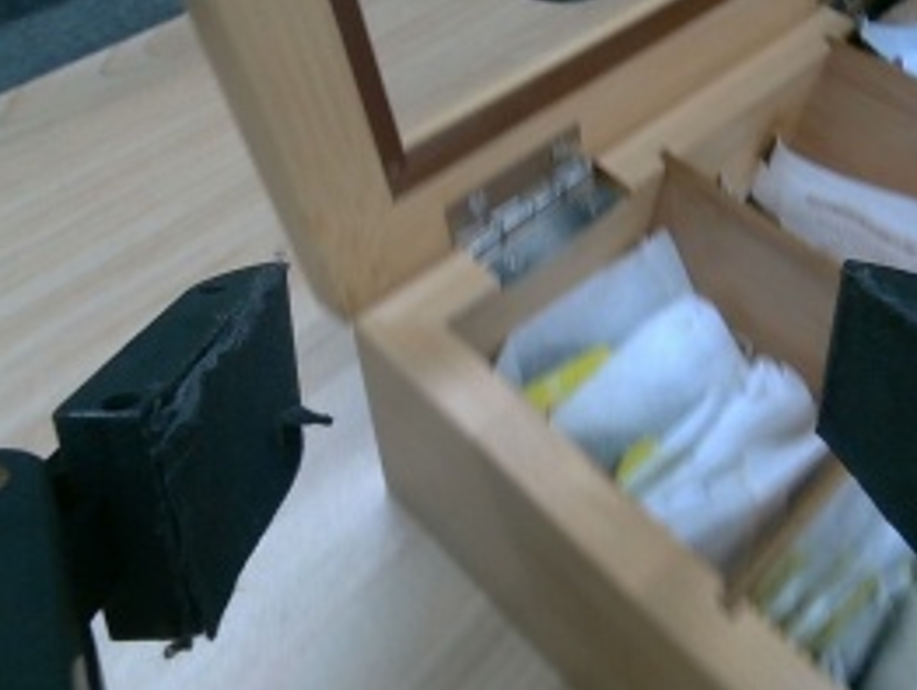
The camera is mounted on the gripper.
how wide the metal hinge seen at (533, 208) is, in inches?
0.7 inches.
how far away is the metal hinge seen at (533, 208) from the camera in this shot
Use inches.
6.3 inches.
